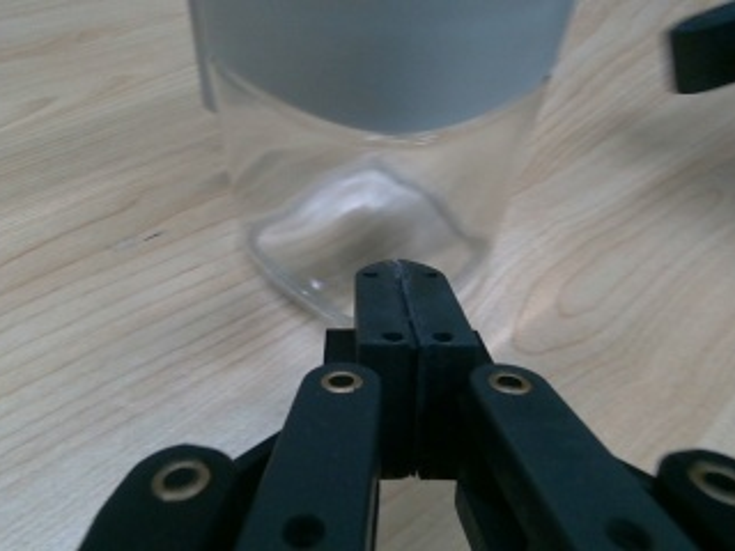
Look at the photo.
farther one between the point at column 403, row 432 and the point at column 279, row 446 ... the point at column 403, row 432
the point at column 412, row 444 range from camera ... 3 inches
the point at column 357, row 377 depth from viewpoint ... 3 inches
